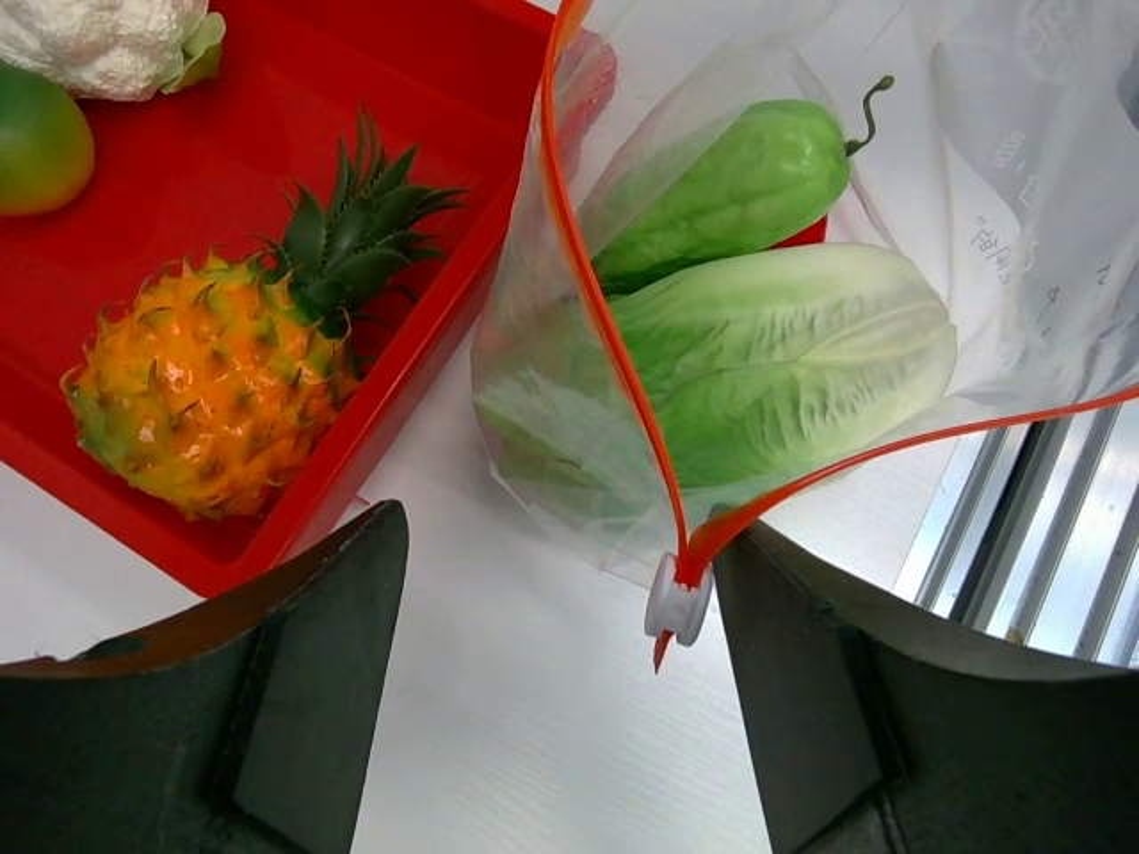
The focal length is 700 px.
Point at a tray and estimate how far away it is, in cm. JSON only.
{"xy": [196, 164], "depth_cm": 38.7}
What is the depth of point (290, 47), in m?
0.403
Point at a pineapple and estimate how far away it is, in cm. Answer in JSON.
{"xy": [203, 395], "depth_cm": 25.5}
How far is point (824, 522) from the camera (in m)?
0.334
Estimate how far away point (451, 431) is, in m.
0.348
